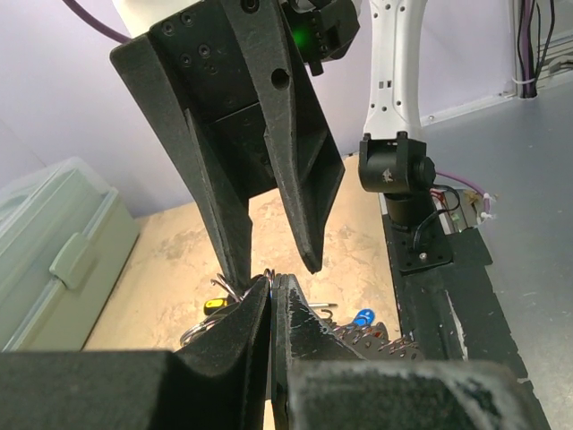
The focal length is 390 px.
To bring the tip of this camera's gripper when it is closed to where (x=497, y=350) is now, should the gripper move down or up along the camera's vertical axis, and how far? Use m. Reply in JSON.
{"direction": "down", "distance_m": 0.113}

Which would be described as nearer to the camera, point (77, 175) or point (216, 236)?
point (216, 236)

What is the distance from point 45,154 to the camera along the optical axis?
902 mm

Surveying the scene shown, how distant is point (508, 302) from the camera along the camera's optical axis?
16.35 inches

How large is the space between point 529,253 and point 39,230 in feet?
2.361

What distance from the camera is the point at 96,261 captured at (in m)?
0.711

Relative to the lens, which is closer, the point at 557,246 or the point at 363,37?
the point at 557,246

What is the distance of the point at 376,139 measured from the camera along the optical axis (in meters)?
0.472

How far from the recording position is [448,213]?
0.536 metres

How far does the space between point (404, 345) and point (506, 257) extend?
16.9 cm

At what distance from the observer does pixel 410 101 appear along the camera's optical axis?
0.459 m

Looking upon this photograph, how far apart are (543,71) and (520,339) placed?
0.557 metres

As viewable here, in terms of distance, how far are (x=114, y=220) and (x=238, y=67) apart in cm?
68.9

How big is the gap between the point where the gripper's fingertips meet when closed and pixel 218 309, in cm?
43.4

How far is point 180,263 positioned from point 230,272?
606 millimetres

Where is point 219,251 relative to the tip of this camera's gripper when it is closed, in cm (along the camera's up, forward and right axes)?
(1.1, 0.6, -2.3)

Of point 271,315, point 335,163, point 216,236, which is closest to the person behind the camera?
point 271,315

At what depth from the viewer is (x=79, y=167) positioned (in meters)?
0.759

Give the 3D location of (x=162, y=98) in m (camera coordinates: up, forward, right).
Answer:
(0.051, 0.171, -0.055)

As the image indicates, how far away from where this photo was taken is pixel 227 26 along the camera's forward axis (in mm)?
174

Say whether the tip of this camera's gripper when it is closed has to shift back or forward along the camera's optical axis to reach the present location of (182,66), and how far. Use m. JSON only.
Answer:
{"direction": "forward", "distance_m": 0.034}

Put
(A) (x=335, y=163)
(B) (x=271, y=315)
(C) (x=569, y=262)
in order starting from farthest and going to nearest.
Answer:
(C) (x=569, y=262) → (A) (x=335, y=163) → (B) (x=271, y=315)

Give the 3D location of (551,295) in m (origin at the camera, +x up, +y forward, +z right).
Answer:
(-0.087, 0.402, 0.287)

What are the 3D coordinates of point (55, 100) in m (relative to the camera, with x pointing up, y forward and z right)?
(0.237, 0.811, -0.481)

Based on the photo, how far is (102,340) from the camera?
647 millimetres

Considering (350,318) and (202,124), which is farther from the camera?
(350,318)

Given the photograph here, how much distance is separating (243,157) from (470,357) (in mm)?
333
